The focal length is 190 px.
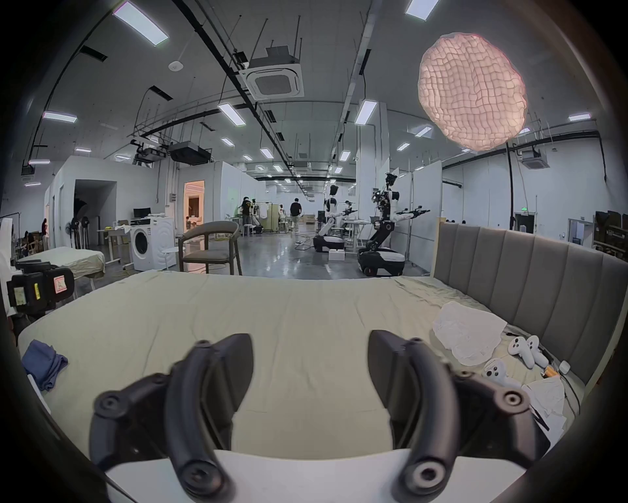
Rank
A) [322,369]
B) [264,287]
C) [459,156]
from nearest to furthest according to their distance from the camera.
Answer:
[322,369] < [264,287] < [459,156]

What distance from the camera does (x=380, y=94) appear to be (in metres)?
4.32

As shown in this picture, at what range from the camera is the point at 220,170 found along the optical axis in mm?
6290

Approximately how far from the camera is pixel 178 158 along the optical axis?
519.8cm

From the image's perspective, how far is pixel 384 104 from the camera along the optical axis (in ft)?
16.08

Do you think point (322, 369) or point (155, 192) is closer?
point (322, 369)

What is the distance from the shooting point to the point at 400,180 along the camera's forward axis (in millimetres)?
3555

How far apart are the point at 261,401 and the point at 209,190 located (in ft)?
25.92

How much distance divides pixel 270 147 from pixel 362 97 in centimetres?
433.5

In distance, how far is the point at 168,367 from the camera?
0.983 ft

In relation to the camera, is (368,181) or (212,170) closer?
(368,181)

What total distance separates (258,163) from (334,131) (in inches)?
143.67

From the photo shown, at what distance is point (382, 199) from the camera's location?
257.3cm

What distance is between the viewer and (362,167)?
5732 mm

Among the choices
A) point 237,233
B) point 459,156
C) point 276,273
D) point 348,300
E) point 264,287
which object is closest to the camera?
point 348,300

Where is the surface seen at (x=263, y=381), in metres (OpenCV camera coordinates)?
(-0.110, 0.282, 0.333)

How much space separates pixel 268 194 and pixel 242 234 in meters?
2.16

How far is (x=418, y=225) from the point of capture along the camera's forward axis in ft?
9.69

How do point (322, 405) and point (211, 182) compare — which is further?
point (211, 182)

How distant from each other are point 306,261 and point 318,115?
18.924 feet

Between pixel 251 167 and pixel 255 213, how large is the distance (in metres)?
2.32

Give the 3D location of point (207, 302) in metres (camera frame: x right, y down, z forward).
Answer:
(-0.436, 0.207, 0.663)

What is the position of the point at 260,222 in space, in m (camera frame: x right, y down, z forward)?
(-2.235, -1.229, 7.407)
